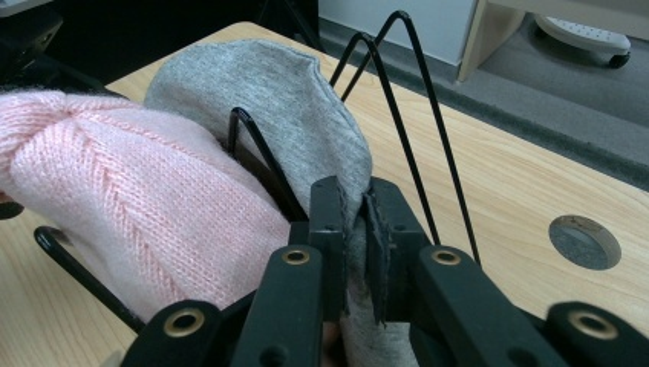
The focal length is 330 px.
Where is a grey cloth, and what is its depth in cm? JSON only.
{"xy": [251, 74], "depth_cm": 10.5}
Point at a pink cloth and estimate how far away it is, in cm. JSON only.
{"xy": [172, 222], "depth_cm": 8.2}
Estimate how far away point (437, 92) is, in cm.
135.1
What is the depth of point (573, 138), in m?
1.128
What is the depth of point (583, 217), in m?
0.279
